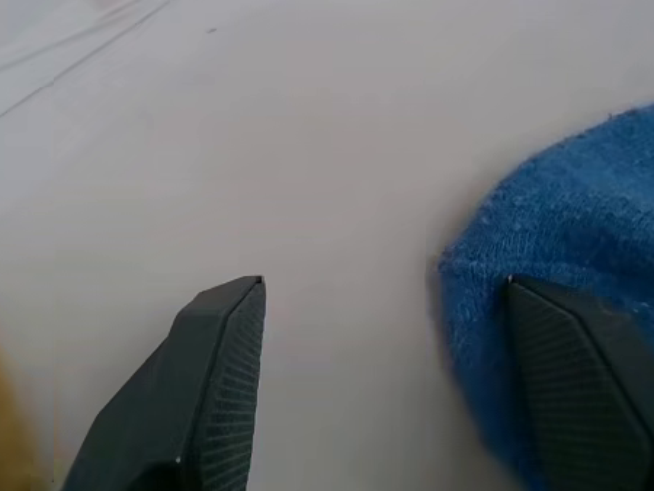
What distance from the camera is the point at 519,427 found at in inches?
3.58

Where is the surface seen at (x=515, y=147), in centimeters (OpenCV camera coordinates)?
(3.8, -2.0, 11.4)

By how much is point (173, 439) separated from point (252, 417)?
0.027 m

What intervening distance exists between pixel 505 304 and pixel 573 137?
0.131ft

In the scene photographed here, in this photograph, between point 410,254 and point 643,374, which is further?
point 410,254

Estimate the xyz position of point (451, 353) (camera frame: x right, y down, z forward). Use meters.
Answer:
(0.021, 0.019, 0.099)

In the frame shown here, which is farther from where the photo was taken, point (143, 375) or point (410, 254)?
point (410, 254)

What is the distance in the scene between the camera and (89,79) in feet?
0.466

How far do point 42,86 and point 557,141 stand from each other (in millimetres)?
121

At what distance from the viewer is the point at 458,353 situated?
98 mm

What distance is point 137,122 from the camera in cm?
13.4

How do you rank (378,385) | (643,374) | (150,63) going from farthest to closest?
1. (150,63)
2. (378,385)
3. (643,374)

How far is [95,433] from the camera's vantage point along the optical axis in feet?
0.205

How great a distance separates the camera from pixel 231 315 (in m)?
0.079

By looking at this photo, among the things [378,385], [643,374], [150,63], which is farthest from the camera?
[150,63]

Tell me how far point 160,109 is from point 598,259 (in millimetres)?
100

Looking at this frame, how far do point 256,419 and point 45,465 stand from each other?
0.032 meters

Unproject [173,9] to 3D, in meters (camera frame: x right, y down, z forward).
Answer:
(-0.042, -0.065, 0.158)

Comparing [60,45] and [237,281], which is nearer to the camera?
[237,281]

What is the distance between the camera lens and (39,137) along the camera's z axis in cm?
13.3

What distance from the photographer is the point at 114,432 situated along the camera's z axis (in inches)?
2.45

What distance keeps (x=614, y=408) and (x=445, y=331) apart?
0.125 feet

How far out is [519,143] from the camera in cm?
11.5
